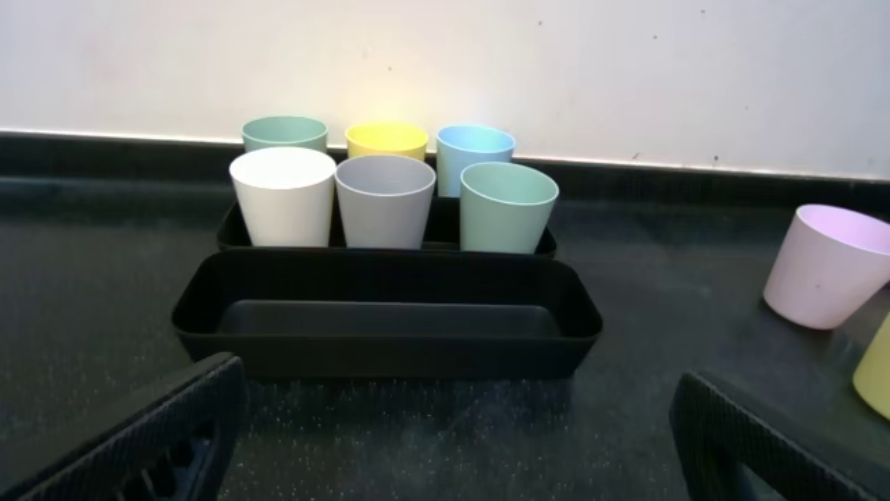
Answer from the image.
- What's the end-to-end length of the black tray? In cm, please. Return JSON.
- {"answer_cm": 26.3}
- how far away is the black tray from the camera in this shot
In cm, please. Return JSON.
- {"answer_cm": 27.1}
